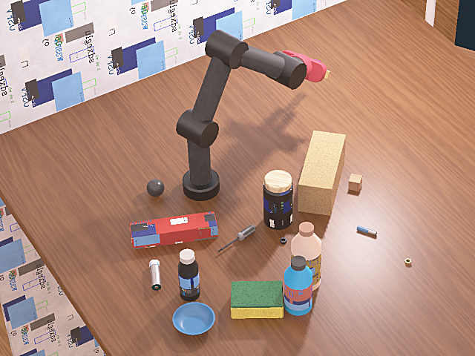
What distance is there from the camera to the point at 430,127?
2.99 metres

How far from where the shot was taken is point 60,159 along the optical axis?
9.650 ft

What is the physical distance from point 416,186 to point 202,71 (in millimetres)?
646

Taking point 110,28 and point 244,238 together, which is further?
point 110,28

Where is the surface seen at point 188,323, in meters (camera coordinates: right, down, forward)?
(-0.098, 0.294, 2.569)

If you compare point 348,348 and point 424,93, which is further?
point 424,93

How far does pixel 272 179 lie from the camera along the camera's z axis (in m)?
2.69

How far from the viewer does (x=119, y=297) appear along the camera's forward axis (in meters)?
2.63

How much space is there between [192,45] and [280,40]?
236 mm

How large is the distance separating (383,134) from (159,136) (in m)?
0.53

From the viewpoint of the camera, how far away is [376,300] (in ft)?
8.55

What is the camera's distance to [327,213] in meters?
2.78

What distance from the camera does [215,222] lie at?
8.945ft

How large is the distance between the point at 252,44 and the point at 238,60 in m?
0.57

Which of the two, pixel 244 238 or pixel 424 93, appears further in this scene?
pixel 424 93

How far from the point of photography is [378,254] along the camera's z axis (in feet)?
8.85

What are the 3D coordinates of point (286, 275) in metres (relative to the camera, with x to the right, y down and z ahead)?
(0.097, 0.194, 2.532)
